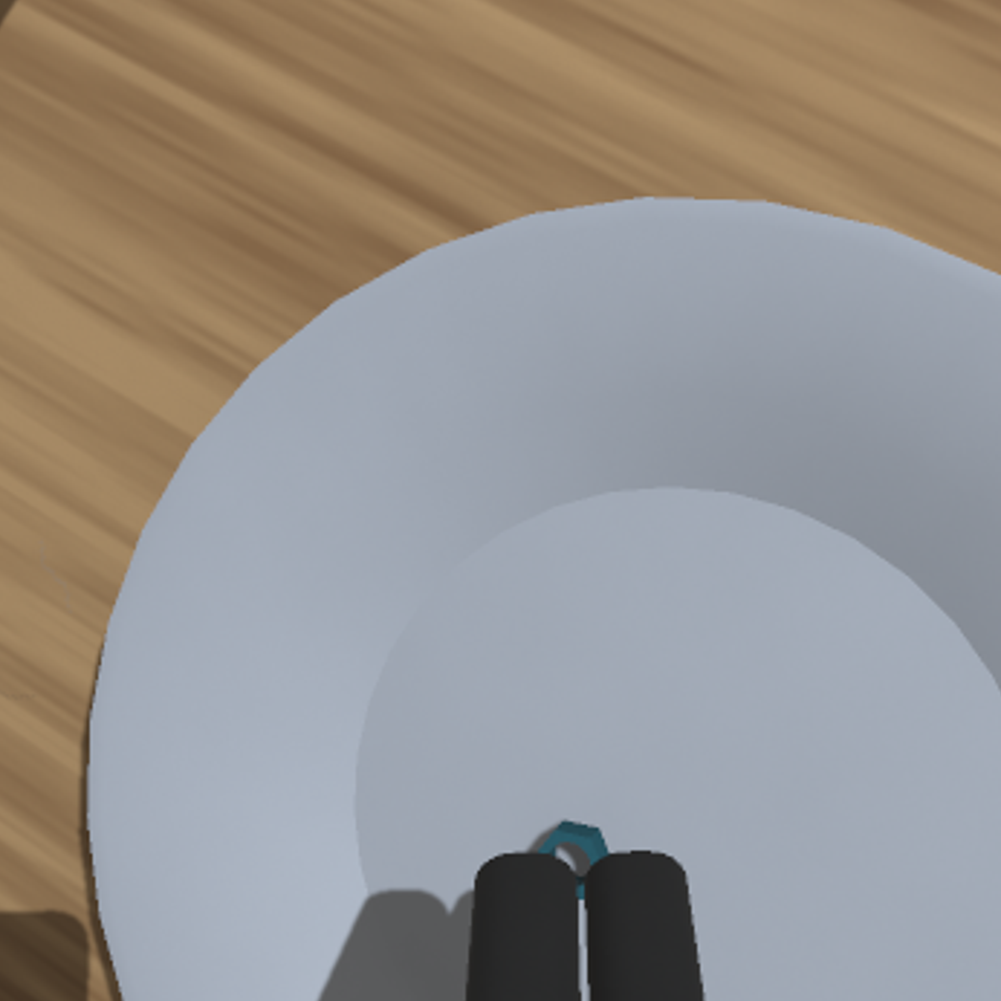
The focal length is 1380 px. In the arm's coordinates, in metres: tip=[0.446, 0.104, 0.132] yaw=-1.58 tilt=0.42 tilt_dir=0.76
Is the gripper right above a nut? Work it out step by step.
Nut: at (580, 837)
Where the gripper would land: (656, 785)
Error right in the picture ≈ -0.011 m
Error up in the picture ≈ -0.007 m
Picture right, in the arm's axes = (cos(yaw), sin(yaw)) = (cos(-1.58), sin(-1.58)) = (-0.009, -1.000)
Picture up, in the arm's axes = (-sin(yaw), cos(yaw)) = (1.000, -0.009)
Move = error right × picture right + error up × picture up = -0.011 × (-0.009, -1.000) + (-0.007) × (1.000, -0.009) = (-0.007, 0.011) m
Goal = tip + move = (0.446, 0.104) + (-0.007, 0.011) = (0.439, 0.115) m
Length of the move = √((-0.007)² + 0.011²) = 0.013 m
Lined up (within 0.02 m)? 0.013 < 0.02, so yes
